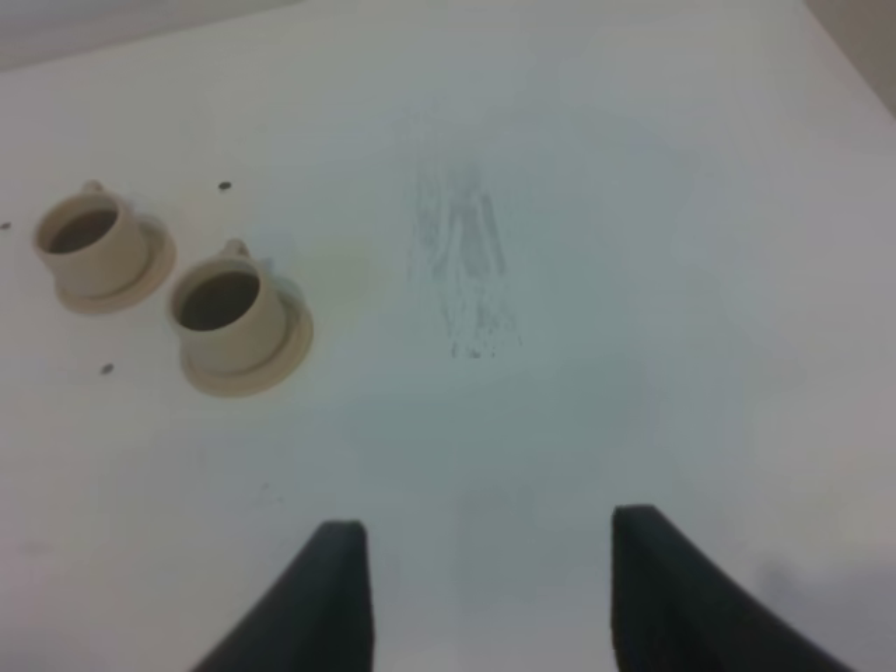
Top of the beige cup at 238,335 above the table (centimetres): 5
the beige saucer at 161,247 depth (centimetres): 55
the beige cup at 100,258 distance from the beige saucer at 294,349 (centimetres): 13
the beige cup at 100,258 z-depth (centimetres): 50
